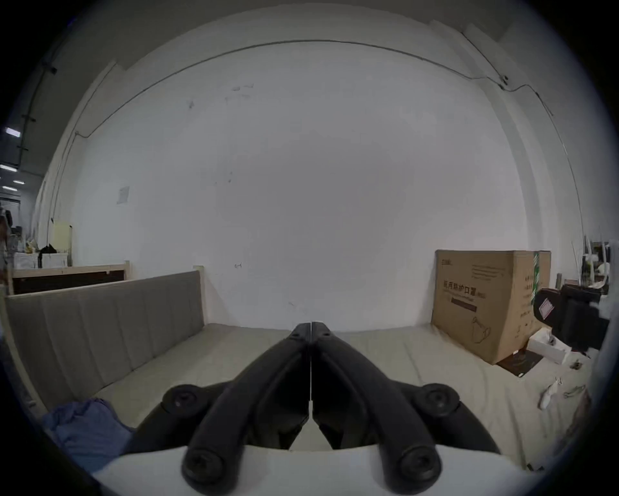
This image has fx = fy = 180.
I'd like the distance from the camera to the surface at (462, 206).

100.0 centimetres

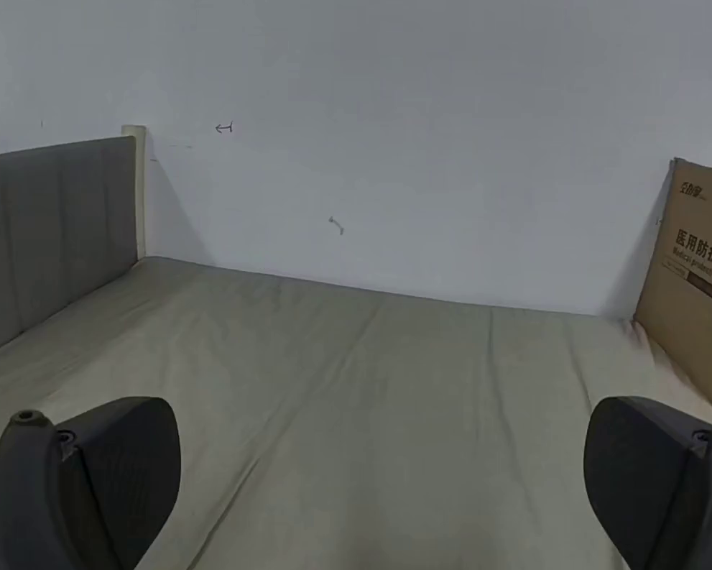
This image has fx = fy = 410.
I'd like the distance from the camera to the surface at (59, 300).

77.7 centimetres

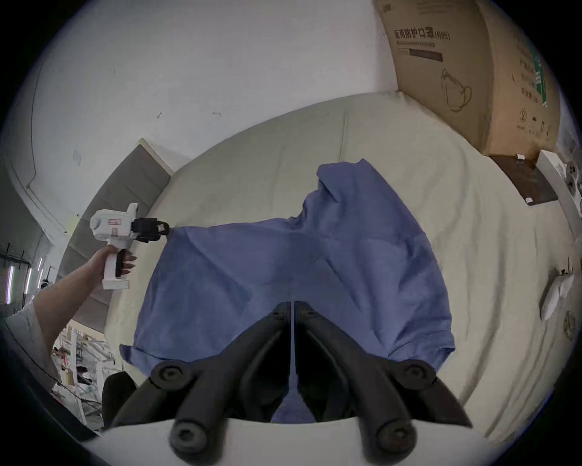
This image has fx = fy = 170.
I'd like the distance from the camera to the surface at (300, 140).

46.5 centimetres

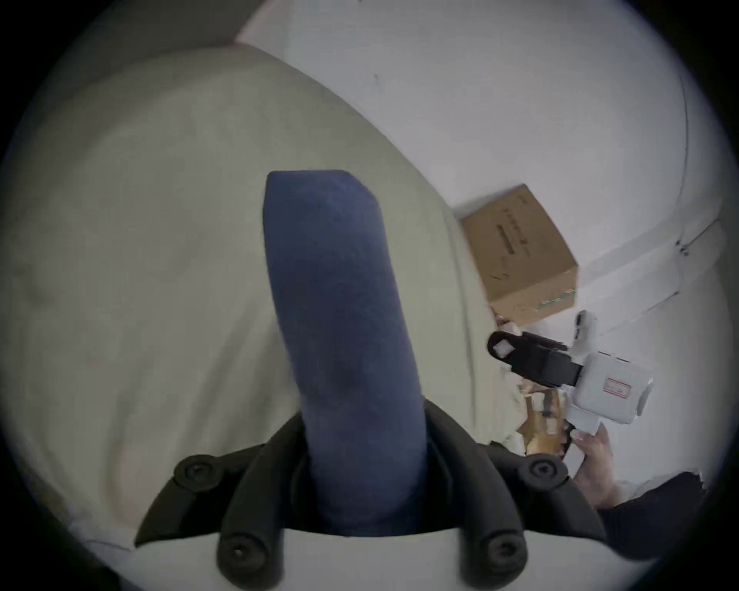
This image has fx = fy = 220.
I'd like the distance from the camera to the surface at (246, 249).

19.8 centimetres

